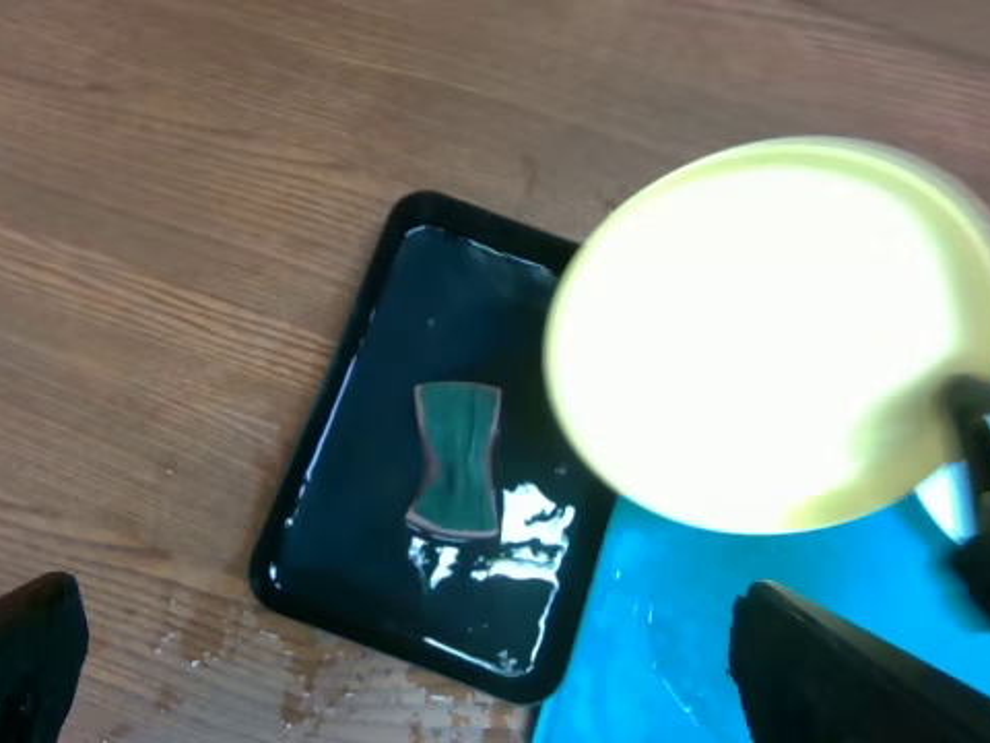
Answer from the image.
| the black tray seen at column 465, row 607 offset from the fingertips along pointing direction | 231 millimeters |
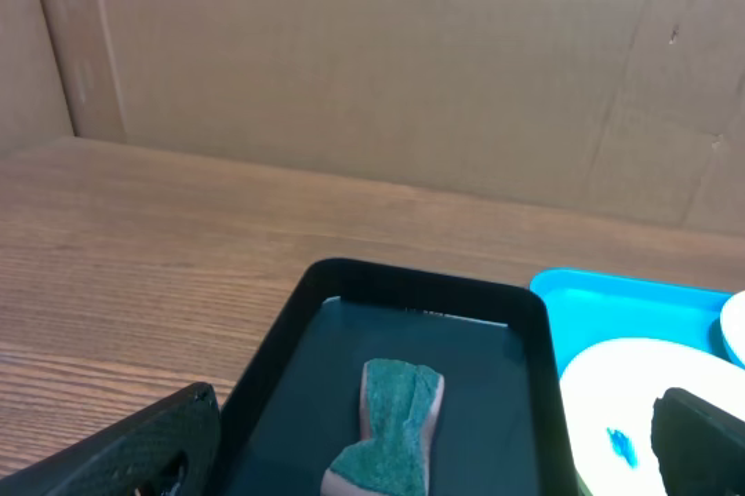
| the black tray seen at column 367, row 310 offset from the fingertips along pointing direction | 239 millimeters |
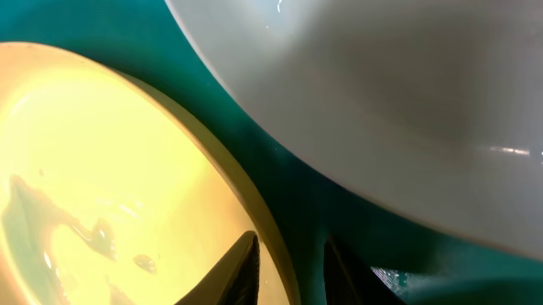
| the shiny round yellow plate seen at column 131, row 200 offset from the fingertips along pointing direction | 22 millimeters |
